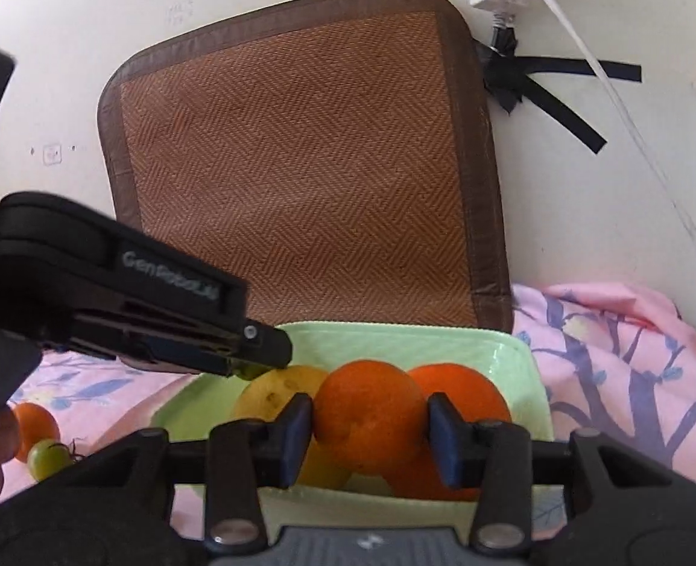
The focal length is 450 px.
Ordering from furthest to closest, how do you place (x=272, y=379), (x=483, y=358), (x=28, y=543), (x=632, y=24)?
(x=632, y=24) > (x=483, y=358) > (x=272, y=379) > (x=28, y=543)

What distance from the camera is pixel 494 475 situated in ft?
0.237

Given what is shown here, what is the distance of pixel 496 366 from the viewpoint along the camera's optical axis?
0.264 metres

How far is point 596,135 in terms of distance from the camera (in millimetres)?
366

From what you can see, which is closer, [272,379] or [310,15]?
[272,379]

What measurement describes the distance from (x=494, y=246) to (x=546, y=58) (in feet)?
0.616

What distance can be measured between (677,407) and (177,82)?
50.4 centimetres

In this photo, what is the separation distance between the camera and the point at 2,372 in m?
0.107

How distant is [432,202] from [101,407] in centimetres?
31.9

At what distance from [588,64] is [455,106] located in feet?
0.480

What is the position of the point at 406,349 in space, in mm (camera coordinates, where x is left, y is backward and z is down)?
(-38, -293, 44)

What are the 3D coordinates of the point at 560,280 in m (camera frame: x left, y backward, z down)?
(-0.208, -0.408, -0.004)

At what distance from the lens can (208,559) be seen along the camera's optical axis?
0.169ft

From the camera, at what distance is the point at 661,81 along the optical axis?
1.107ft

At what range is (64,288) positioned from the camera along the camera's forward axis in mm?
103

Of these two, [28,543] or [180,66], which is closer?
[28,543]

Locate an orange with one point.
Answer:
[368, 416]

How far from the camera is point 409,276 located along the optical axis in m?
0.407
